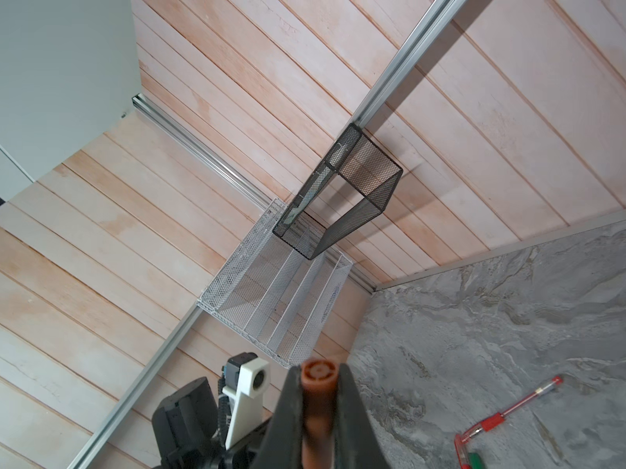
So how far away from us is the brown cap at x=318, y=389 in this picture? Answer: The z-distance from the camera to the brown cap at x=318, y=389 is 7.9 cm.
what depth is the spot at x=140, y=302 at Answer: In this image, the depth of the spot at x=140, y=302 is roughly 67.4 cm.
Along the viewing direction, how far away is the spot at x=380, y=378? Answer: The depth of the spot at x=380, y=378 is 59.4 cm.
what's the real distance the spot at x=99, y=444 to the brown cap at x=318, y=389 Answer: The segment joining the spot at x=99, y=444 and the brown cap at x=318, y=389 has a length of 74.0 cm.
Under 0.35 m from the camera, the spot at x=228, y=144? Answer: no
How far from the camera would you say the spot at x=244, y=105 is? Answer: In camera coordinates, the spot at x=244, y=105 has a depth of 64.5 cm.
